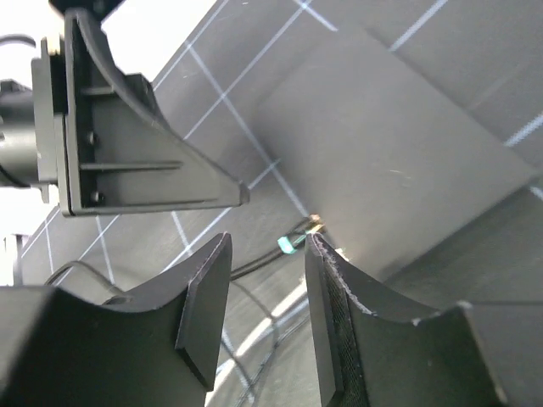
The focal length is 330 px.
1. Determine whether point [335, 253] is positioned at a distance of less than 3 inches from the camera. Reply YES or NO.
NO
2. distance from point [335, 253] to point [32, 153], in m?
roughly 0.168 meters
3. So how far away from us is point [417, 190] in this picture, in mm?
176 millimeters or so.
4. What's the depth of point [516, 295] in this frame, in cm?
Roughly 16.3 centimeters from the viewpoint.
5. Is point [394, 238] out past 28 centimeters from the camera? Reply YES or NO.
NO
